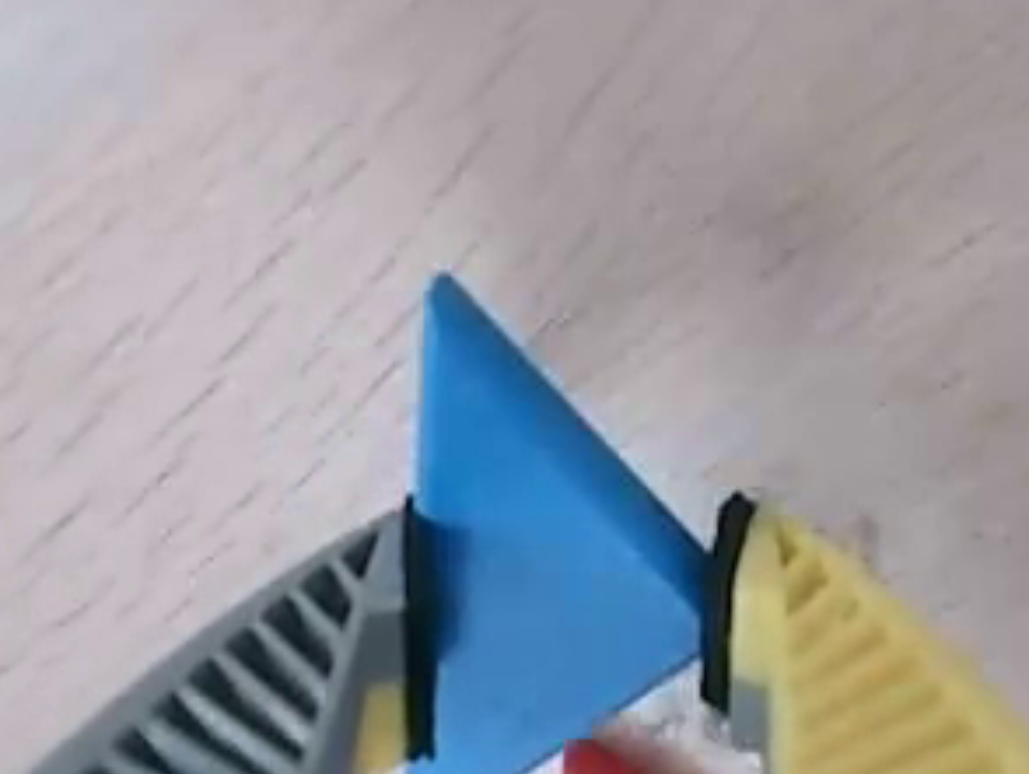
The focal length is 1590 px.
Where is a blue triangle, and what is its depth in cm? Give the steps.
Location: (523, 523)
Endpoints: (407, 560), (705, 564)
Span in the image = sqrt((705 - 407)^2 + (564 - 560)^2) = 298 px
True span: about 2.3 cm
Distance from the camera = focal length * true span / span in the image = 1590 * 2.3 / 298 = 12.3 cm
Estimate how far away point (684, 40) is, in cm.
13.7
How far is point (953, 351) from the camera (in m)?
0.145
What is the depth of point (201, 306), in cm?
15.0
